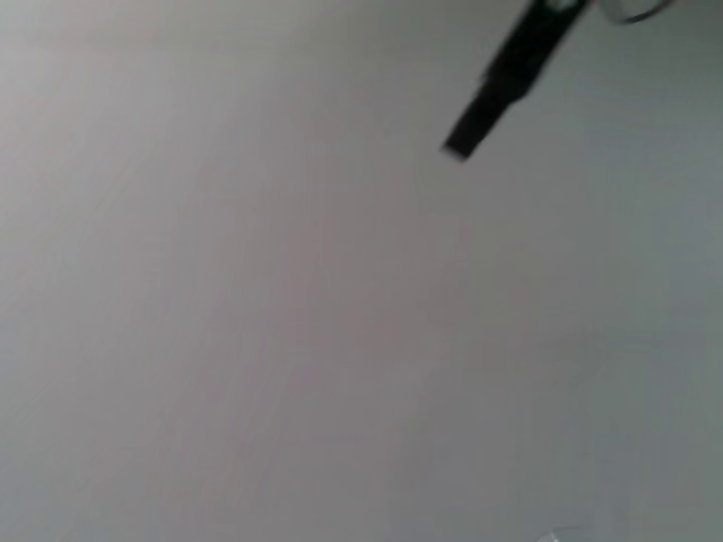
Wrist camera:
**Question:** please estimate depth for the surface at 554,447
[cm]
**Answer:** Close to 42 centimeters.

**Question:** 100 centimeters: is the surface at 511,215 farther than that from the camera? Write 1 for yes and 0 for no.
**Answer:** 0

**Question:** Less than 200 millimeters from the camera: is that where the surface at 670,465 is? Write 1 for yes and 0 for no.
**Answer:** 0

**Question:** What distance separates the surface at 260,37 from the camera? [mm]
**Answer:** It's 470 millimeters away.

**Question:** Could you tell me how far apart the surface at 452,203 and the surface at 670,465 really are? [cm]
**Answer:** I'd say 21 centimeters.

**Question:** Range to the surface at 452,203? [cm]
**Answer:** About 45 centimeters.

